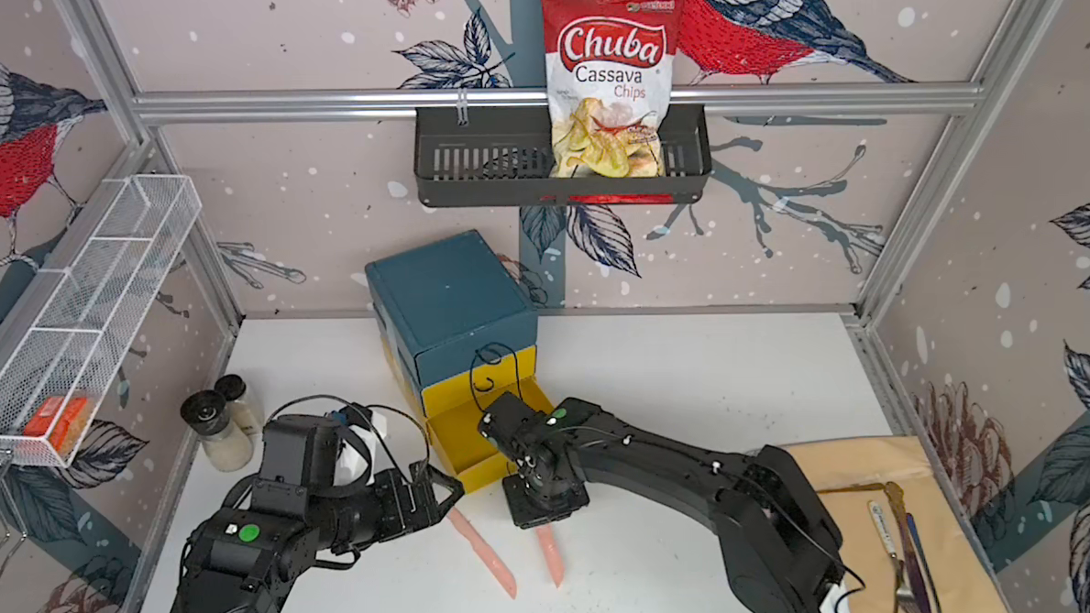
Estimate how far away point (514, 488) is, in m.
0.86
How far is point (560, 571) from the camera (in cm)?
89.8
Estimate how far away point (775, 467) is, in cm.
56.4
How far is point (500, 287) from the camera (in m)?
0.96
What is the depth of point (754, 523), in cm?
53.7
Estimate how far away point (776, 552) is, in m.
0.54
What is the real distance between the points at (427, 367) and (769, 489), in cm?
47.0
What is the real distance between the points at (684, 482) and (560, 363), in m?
0.59
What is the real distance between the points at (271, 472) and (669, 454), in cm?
35.5
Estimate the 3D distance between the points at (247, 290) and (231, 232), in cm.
12.1
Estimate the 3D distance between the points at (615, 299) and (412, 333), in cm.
49.2
